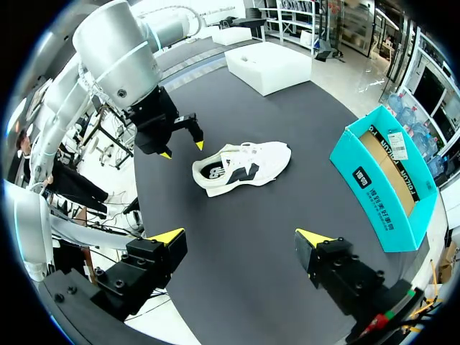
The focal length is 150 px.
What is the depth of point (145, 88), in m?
0.160
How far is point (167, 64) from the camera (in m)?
1.141
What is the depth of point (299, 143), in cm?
48.0
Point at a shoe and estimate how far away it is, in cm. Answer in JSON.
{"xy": [240, 167], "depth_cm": 38.6}
